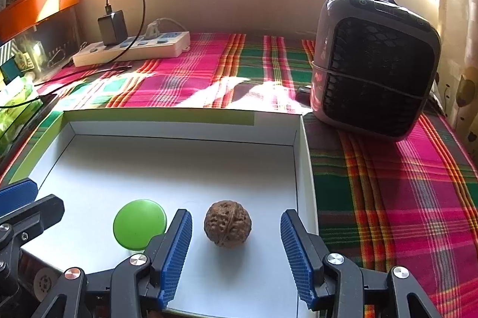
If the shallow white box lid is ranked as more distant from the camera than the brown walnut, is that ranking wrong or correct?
Correct.
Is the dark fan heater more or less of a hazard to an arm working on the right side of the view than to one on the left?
More.
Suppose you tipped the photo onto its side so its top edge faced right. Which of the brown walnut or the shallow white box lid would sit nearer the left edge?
The brown walnut.
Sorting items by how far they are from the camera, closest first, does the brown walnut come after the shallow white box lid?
No.
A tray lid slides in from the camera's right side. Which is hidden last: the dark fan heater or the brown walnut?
The brown walnut.
